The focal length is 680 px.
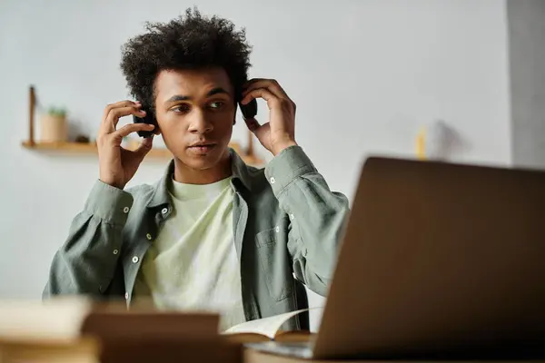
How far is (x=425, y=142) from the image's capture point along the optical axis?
132 inches

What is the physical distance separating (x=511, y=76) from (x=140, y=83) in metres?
2.58

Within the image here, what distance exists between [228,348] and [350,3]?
3.19m

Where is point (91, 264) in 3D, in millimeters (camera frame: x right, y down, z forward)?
(-333, 153, 1246)

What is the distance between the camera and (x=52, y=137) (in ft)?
9.89

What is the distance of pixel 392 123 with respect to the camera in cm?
334

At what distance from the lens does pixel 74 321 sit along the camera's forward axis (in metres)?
0.29

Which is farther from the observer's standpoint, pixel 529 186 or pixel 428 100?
pixel 428 100

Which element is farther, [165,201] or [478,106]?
[478,106]

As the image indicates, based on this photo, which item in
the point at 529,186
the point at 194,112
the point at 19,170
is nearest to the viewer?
the point at 529,186

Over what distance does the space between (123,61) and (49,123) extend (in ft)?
5.52

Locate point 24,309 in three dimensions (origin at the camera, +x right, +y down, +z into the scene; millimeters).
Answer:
(-114, 59, 312)

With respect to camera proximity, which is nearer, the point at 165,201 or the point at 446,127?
the point at 165,201

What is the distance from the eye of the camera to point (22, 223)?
3029mm

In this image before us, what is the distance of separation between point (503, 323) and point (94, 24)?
2.98 m

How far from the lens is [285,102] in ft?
4.50

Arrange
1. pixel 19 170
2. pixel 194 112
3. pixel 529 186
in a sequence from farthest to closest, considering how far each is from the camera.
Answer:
1. pixel 19 170
2. pixel 194 112
3. pixel 529 186

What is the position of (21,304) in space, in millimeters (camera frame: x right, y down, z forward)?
(-119, 59, 323)

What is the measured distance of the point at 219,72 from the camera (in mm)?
1367

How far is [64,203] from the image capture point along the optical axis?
3.04 metres

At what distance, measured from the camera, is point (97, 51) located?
3109 mm

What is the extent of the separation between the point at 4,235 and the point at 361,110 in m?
1.75

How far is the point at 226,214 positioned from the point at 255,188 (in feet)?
0.27
